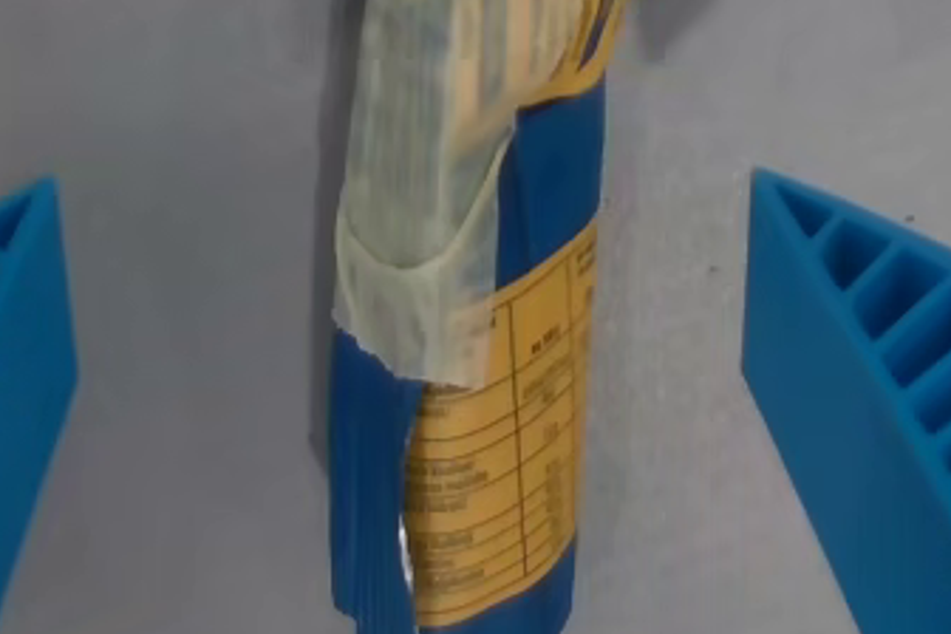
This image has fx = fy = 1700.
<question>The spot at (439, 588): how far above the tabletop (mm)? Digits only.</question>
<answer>33</answer>
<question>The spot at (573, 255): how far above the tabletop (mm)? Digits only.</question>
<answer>19</answer>
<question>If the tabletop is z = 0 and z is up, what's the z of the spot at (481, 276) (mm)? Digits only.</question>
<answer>33</answer>
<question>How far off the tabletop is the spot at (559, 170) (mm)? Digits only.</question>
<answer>22</answer>
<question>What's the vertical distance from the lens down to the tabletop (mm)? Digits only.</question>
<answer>223</answer>
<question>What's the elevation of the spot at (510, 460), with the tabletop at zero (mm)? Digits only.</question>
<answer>29</answer>
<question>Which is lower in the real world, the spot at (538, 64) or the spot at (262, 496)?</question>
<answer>spot at (262, 496)</answer>
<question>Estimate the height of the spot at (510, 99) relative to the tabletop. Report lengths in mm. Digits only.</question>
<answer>31</answer>
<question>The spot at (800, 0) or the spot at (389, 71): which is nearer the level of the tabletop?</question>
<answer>spot at (800, 0)</answer>
